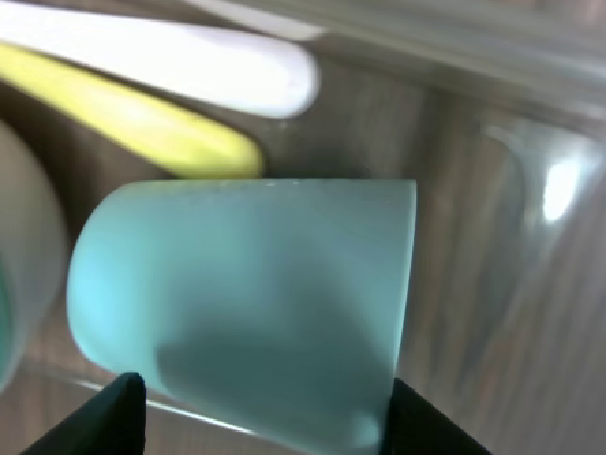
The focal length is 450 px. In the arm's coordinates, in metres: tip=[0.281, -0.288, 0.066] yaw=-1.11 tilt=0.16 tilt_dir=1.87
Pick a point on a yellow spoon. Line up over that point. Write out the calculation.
Yellow spoon: pixel (182, 140)
Where the gripper would land: (260, 388)
Gap right in the image ≈ -0.036 m
Gap up in the image ≈ 0.039 m
Image right, in the arm's axes = (cos(yaw), sin(yaw)) = (cos(-1.11), sin(-1.11)) = (0.445, -0.896)
Image up, in the arm's axes = (-sin(yaw), cos(yaw)) = (0.896, 0.445)
Move = gap right × image right + gap up × image up = -0.036 × (0.445, -0.896) + 0.039 × (0.896, 0.445) = (0.019, 0.050) m
Goal = tip + move = (0.281, -0.288) + (0.019, 0.050) = (0.300, -0.238) m
Distance to move = √(0.019² + 0.050²) = 0.053 m
Already lined up (within 0.02 m)? 0.053 ≥ 0.02, so no
